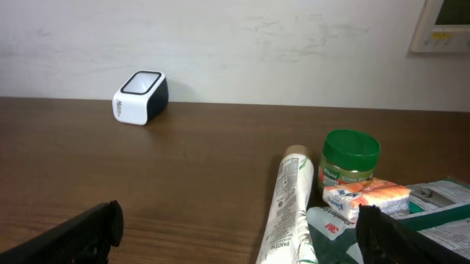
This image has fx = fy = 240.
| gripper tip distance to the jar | 24.8 centimeters |
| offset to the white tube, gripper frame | 4.8 centimeters right / 11.5 centimeters down / 7.9 centimeters forward |
